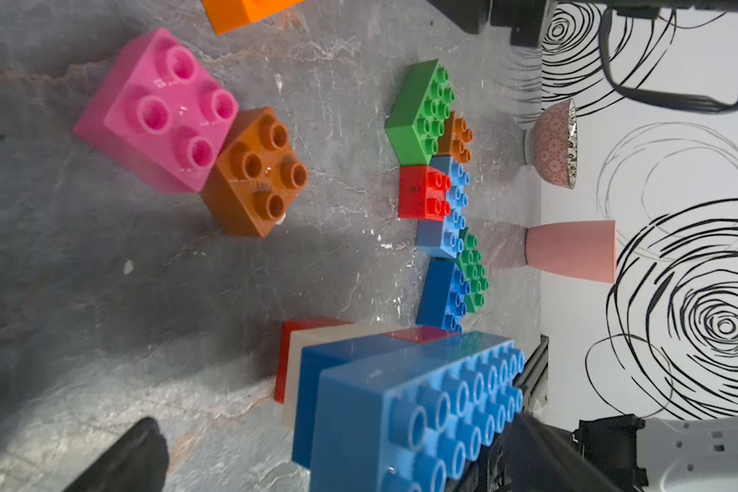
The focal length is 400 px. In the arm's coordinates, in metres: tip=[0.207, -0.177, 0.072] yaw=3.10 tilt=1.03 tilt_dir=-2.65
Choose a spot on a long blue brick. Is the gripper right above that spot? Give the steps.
Long blue brick: at (412, 427)
Where the gripper would land: (333, 428)
Offset right in the image ≈ 0.007 m
Offset up in the image ≈ 0.002 m
Image right, in the arm's axes = (cos(yaw), sin(yaw)) = (cos(3.10), sin(3.10)) = (-0.999, 0.042)
Image up, in the arm's axes = (-sin(yaw), cos(yaw)) = (-0.042, -0.999)
Move = offset right × image right + offset up × image up = 0.007 × (-0.999, 0.042) + 0.002 × (-0.042, -0.999) = (-0.007, -0.002) m
Target = tip + move = (0.207, -0.177) + (-0.007, -0.002) = (0.200, -0.179) m
Distance to move = √((-0.007)² + (-0.002)²) = 0.007 m
Lined up (within 0.02 m)? 0.007 < 0.02, so yes
